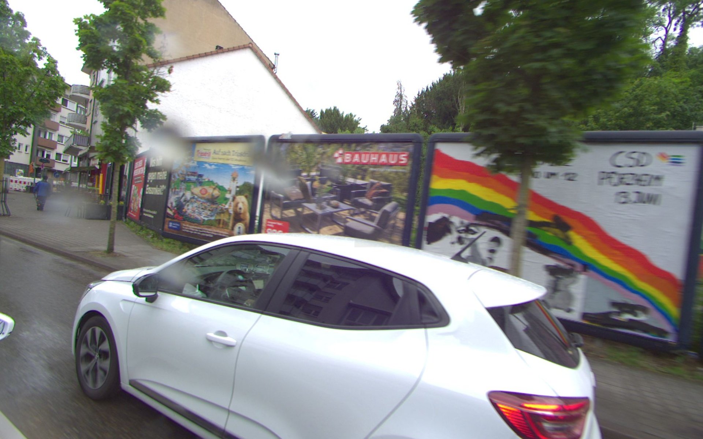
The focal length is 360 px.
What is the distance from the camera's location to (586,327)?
17.0ft

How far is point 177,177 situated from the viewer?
10412 millimetres

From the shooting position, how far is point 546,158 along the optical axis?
3949mm

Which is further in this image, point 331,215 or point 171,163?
point 171,163

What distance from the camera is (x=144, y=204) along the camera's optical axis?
44.6 feet

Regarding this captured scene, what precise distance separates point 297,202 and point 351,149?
1.69m

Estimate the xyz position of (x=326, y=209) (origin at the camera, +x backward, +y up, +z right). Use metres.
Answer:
(-7.61, 0.41, -0.57)

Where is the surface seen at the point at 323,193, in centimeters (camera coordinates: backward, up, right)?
(-764, 73, -62)

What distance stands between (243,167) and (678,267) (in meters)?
8.40

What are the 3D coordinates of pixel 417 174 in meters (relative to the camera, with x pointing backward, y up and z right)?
(-6.56, 0.96, 1.17)

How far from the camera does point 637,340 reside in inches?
192

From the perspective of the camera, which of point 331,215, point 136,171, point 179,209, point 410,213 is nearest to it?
point 410,213

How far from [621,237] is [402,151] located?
3.65 metres

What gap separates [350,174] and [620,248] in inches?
182

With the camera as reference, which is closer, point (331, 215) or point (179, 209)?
point (331, 215)

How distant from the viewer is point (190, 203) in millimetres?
9991

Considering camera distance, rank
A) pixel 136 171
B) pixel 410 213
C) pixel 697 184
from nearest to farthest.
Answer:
pixel 697 184
pixel 410 213
pixel 136 171

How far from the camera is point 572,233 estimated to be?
539cm

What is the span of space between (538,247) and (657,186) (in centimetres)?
165

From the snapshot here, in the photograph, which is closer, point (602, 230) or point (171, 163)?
point (602, 230)

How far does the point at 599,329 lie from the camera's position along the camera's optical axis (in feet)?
16.7

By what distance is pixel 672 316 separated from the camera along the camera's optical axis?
4767 mm

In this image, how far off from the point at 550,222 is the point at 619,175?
41.7 inches
